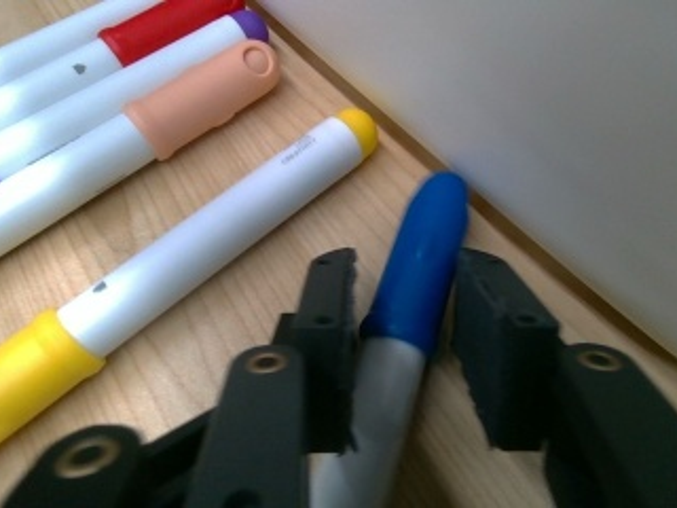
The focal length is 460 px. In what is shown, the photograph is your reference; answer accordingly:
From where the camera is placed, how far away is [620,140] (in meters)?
0.07

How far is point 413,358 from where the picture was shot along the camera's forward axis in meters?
0.08

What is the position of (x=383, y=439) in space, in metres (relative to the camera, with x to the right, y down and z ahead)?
(0.008, 0.031, 0.076)

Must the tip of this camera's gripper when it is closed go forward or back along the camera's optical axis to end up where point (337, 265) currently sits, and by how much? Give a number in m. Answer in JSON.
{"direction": "back", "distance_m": 0.025}

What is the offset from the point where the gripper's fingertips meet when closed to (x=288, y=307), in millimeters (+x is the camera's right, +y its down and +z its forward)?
(-28, 7, 3)

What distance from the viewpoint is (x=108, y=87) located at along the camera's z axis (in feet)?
0.44

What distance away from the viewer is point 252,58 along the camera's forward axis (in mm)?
137

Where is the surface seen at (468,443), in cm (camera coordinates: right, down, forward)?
(2.8, 4.1, 9.8)

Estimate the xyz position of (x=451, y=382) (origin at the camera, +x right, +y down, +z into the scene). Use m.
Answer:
(0.024, 0.027, 0.096)

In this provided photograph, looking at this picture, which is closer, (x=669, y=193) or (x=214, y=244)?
(x=669, y=193)

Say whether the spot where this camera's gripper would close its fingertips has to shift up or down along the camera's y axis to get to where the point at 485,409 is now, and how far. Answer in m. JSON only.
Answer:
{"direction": "down", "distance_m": 0.019}

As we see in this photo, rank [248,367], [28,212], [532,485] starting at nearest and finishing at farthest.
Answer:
[248,367]
[532,485]
[28,212]

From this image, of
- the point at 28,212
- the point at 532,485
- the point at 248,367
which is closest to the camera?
the point at 248,367

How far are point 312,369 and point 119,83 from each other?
0.11 m

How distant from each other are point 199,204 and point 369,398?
0.08 metres

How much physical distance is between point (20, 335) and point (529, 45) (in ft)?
0.39

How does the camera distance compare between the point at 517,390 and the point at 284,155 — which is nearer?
the point at 517,390

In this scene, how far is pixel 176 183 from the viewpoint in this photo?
0.442 ft

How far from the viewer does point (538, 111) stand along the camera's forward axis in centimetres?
8.0

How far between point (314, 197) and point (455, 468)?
0.251 feet

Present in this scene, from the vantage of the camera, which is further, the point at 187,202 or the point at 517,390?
the point at 187,202

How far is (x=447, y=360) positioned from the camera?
91 mm

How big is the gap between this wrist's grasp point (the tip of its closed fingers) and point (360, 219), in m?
0.02

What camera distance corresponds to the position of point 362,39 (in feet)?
0.37

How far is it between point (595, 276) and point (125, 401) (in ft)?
0.36

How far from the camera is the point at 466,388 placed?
0.10 metres

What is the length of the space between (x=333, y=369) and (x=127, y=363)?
6.5 cm
